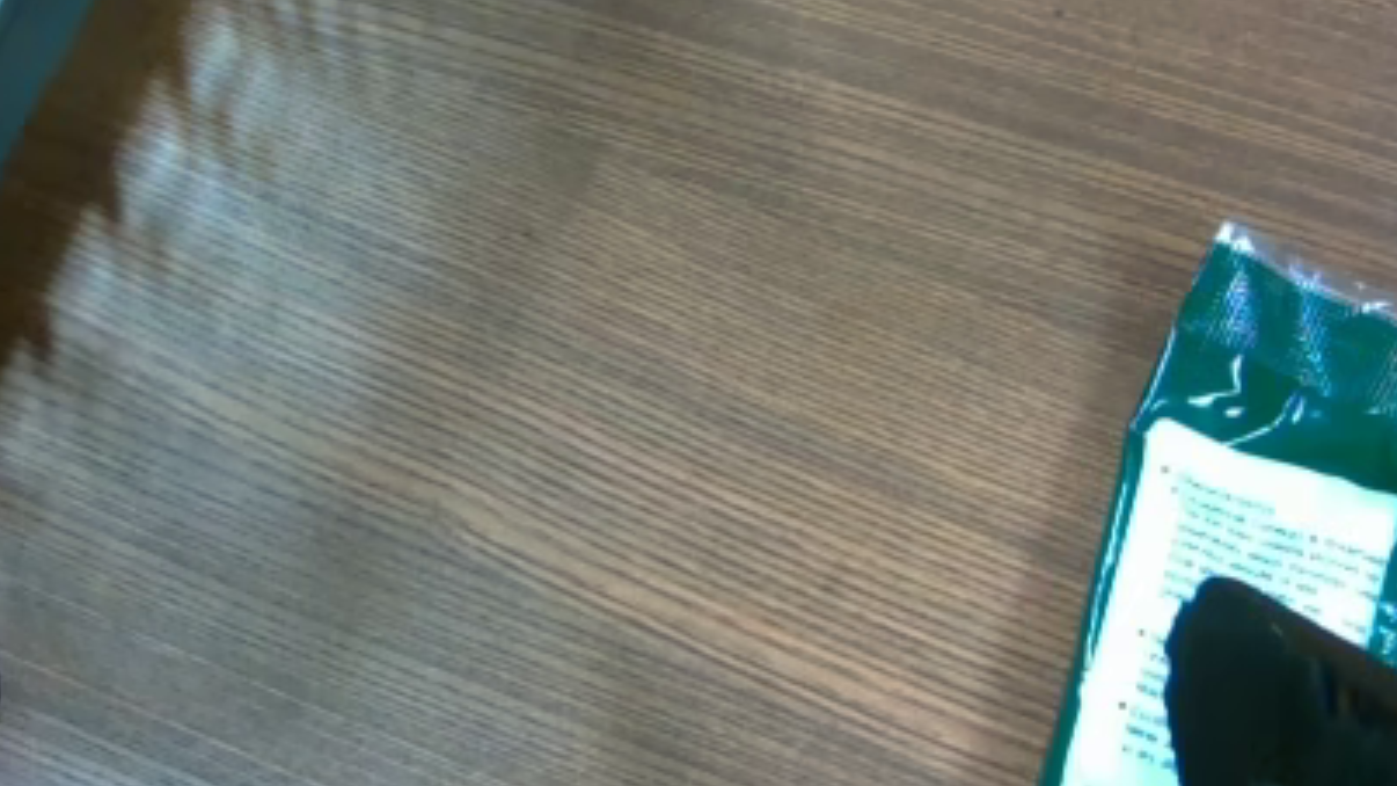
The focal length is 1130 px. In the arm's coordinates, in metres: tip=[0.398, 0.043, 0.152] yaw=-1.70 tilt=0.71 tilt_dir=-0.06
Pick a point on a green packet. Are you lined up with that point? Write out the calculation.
Green packet: pixel (1388, 464)
Where the gripper would land if lowered vertically: (624, 586)
Error right in the picture: about 0.161 m
Error up in the picture: about 0.026 m
Picture right, in the arm's axes = (cos(yaw), sin(yaw)) = (cos(-1.70), sin(-1.70)) = (-0.129, -0.992)
Picture up, in the arm's axes = (-sin(yaw), cos(yaw)) = (0.992, -0.129)
Move = error right * picture right + error up * picture up = 0.161 * (-0.129, -0.992) + 0.026 * (0.992, -0.129) = (0.005, -0.163) m
Goal = tip + move = (0.398, 0.043) + (0.005, -0.163) = (0.403, -0.120) m
Length of the move = sqrt(0.005^2 + (-0.163)^2) = 0.163 m
Lined up (within 0.02 m)? 0.163 >= 0.02, so no
